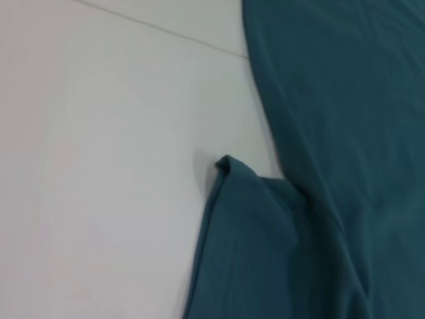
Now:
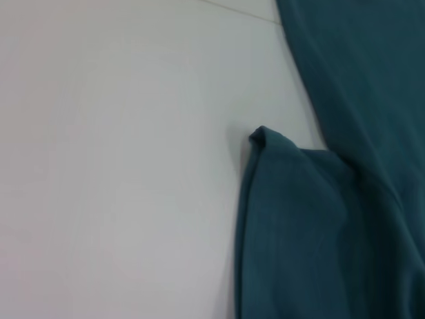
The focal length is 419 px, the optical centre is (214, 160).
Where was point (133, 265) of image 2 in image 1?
[102, 280]
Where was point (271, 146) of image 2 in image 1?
[234, 173]
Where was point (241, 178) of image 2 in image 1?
[205, 202]
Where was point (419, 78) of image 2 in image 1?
[372, 113]
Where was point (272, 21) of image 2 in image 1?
[242, 55]
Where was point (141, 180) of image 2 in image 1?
[114, 202]
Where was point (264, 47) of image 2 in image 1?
[233, 80]
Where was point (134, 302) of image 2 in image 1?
[102, 313]
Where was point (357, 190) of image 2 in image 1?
[307, 216]
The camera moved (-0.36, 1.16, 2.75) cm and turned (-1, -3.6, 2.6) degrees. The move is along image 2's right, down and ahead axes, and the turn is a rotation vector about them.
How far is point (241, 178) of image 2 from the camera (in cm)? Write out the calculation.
Match in image 1: (205, 202)
Lens distortion: small
Without the rotation = (205, 202) rotated by (1, 3.6, -2.6) degrees = (233, 194)
Shift in y = 194 − 178 = 16 px
Pixels from centre = 194 − 160 = 34 px
Depth = (focal length × move down − pixels from centre × move ahead) ÷ shift = (419 × 1.16 − 34 × 2.75) ÷ 16 = (486.04 − 93.5) ÷ 16 = 392.54 ÷ 16 = 24.5 cm
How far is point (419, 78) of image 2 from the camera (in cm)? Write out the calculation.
Match in image 1: (372, 113)
Lens distortion: small
Without the rotation = (372, 113) rotated by (1, 3.6, -2.6) degrees = (401, 96)
Shift in x = 401 − 419 = -18 px
Pixels from centre = 401 − 214 = 187 px
Depth = (focal length × move right − pixels from centre × move ahead) ÷ shift = (419 × (-0.36) − 187 × 2.75) ÷ (-18) = (-150.84 − 514.25) ÷ (-18) = -665.09 ÷ (-18) = 36.9 cm
